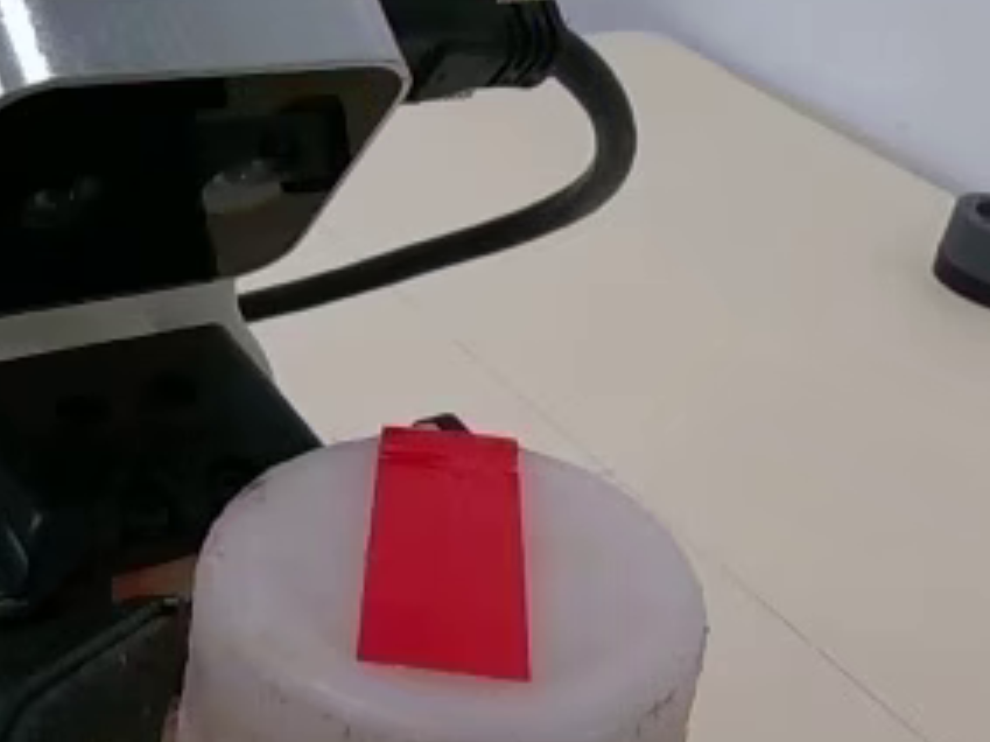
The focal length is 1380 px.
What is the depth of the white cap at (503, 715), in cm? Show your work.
Actual size ≈ 3.8 cm
Endpoints: (191, 674), (684, 739)
Apparent size = √((684 − 191)² + (739 − 674)²) = 497 px
Distance = focal length × actual size ÷ apparent size = 1380 × 3.8 ÷ 497 = 10.6 cm
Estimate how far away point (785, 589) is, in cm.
42.7
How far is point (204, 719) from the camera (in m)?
0.11
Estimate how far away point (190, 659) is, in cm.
10.6
